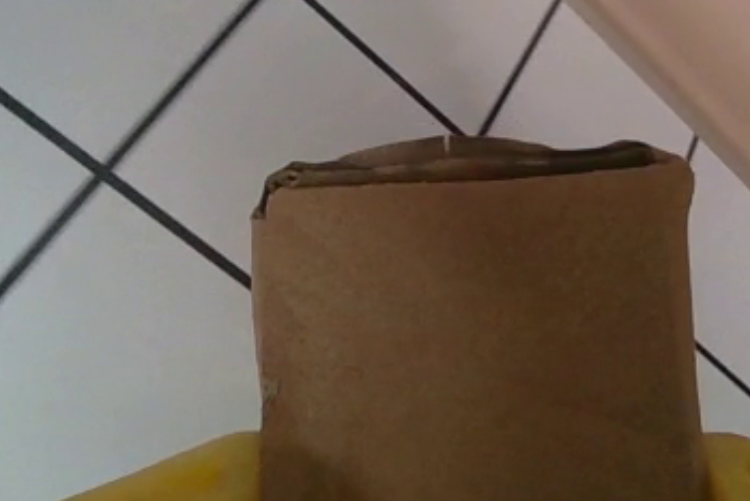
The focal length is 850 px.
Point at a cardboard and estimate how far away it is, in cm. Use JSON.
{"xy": [484, 480], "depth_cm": 8.2}
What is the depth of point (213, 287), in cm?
26.4
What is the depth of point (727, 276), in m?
0.41
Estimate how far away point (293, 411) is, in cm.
8.6
